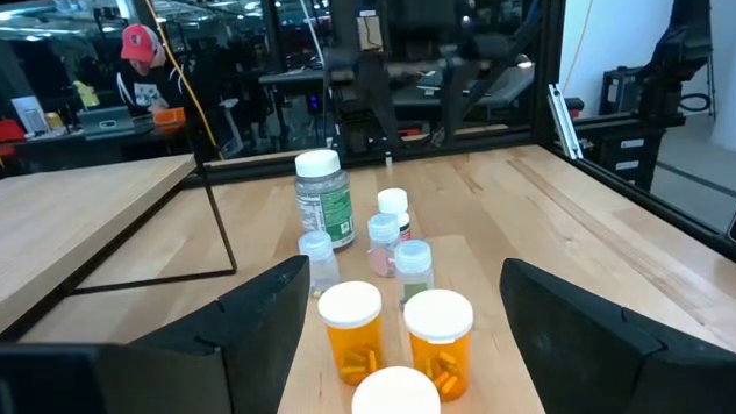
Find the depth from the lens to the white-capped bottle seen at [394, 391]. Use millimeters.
187 millimetres.
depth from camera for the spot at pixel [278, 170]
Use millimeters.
710 millimetres.
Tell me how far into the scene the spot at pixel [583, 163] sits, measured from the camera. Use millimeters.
602 millimetres.
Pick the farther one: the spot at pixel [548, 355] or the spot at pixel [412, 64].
The spot at pixel [412, 64].
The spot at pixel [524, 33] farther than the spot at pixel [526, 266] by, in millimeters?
550 millimetres.
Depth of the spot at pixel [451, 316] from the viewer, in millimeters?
234 millimetres.
